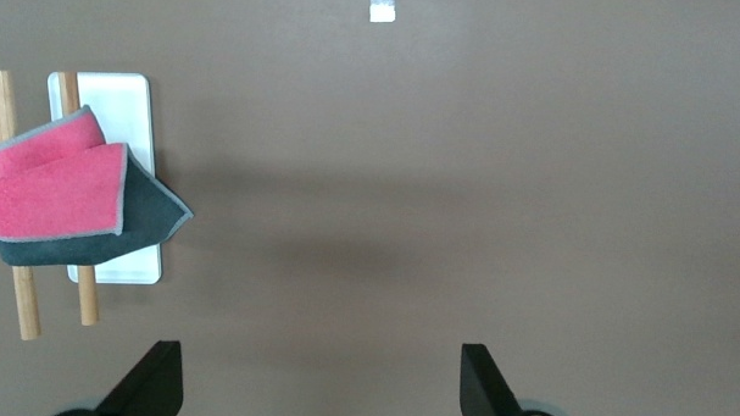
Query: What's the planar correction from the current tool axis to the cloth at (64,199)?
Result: 24.6 centimetres left / 1.8 centimetres up
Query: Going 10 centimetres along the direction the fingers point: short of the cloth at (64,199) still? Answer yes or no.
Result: yes
